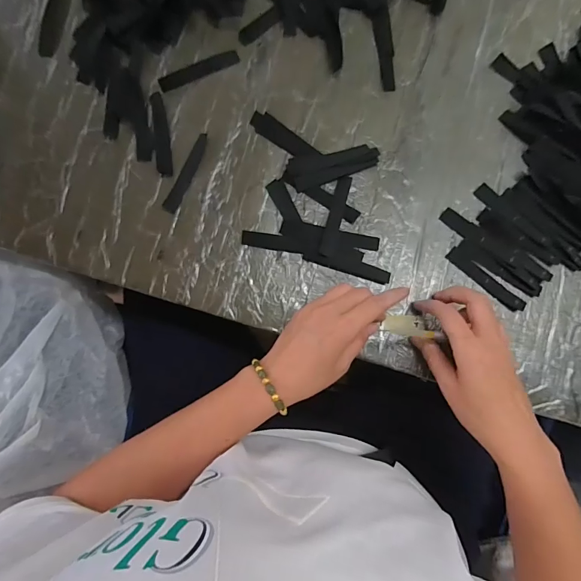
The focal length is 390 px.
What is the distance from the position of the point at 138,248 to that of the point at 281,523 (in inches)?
11.84

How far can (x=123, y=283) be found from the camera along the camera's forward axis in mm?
401

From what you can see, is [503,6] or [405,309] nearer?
[405,309]

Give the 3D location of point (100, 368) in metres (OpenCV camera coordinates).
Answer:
(-0.218, 0.090, 0.438)

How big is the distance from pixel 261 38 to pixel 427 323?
14.26 inches

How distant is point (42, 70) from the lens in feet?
1.42

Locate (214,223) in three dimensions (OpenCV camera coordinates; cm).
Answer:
(-8.1, -7.1, 41.1)

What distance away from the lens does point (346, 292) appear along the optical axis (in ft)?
1.16

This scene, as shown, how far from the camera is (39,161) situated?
0.42 m

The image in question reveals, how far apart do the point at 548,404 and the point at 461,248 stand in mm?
175

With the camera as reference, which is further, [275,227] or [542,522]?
[275,227]

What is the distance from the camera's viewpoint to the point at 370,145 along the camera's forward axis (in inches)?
16.64

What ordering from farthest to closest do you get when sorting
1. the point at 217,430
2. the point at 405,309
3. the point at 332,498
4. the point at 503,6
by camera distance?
1. the point at 503,6
2. the point at 405,309
3. the point at 217,430
4. the point at 332,498

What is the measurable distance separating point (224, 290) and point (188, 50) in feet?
0.90

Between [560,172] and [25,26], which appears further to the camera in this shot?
[25,26]

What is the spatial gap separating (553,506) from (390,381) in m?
0.30

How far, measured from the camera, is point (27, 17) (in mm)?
440

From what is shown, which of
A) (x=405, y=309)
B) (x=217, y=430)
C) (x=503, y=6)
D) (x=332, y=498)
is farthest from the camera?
(x=503, y=6)

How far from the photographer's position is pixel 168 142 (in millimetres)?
424

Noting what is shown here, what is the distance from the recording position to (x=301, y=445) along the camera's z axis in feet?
1.25

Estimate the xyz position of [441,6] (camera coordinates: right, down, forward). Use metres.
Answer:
(0.168, -0.317, 0.441)

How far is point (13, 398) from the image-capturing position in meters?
0.37

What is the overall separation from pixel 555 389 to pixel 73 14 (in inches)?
25.66
